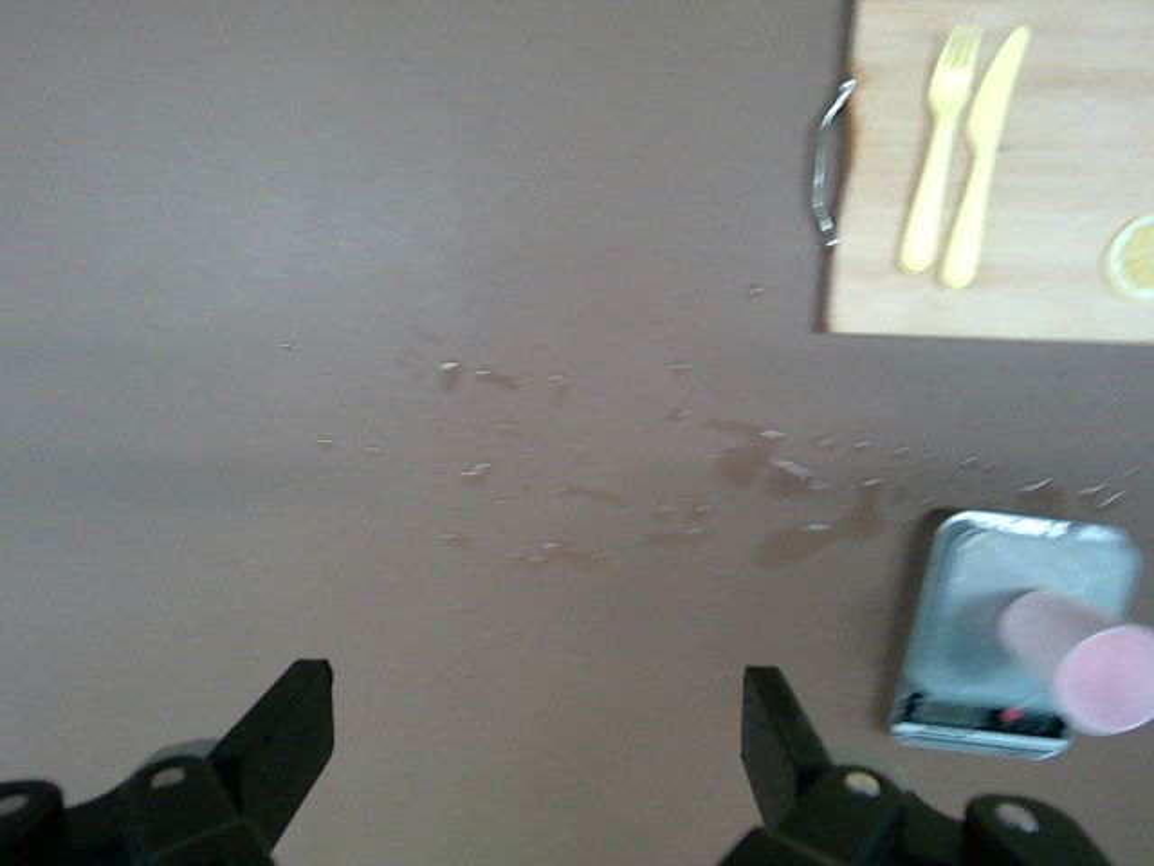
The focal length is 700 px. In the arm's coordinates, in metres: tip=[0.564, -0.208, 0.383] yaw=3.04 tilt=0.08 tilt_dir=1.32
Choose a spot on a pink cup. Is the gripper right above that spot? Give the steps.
Pink cup: at (1091, 657)
Where the gripper would land: (575, 435)
Gap right in the image ≈ 0.331 m
Gap up in the image ≈ -0.131 m
Image right, in the arm's axes = (cos(yaw), sin(yaw)) = (cos(3.04), sin(3.04)) = (-0.995, 0.101)
Image up, in the arm's axes = (-sin(yaw), cos(yaw)) = (-0.101, -0.995)
Move = gap right * image right + gap up * image up = 0.331 * (-0.995, 0.101) + (-0.131) * (-0.101, -0.995) = (-0.316, 0.164) m
New position = tip + move = (0.564, -0.208) + (-0.316, 0.164) = (0.248, -0.044) m
Length of the move = sqrt((-0.316)^2 + 0.164^2) = 0.356 m
Lined up (within 0.02 m)? 0.356 >= 0.02, so no
